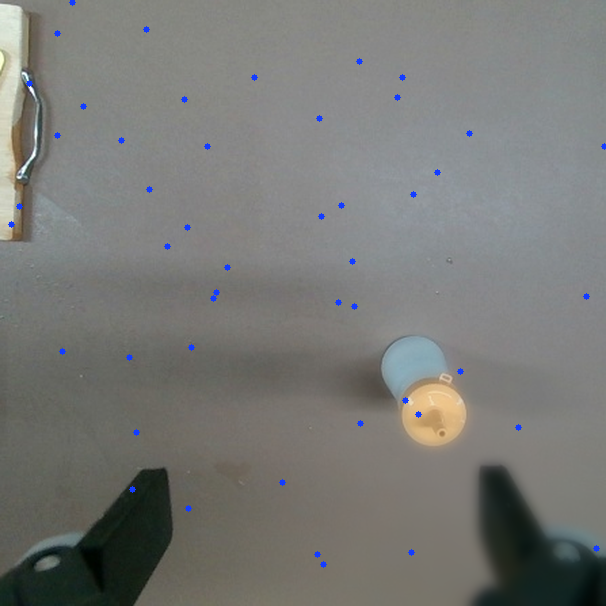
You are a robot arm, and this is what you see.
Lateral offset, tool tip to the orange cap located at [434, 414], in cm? right: 7.3
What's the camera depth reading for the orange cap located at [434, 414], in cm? 42.6
